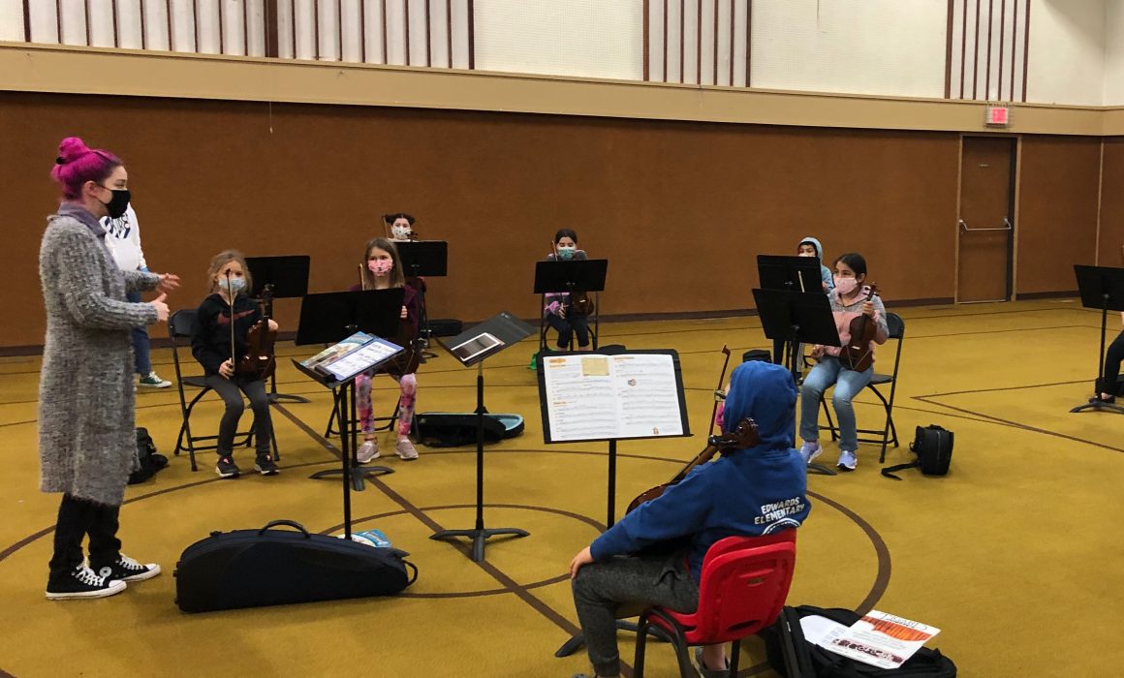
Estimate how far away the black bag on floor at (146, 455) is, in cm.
634.0
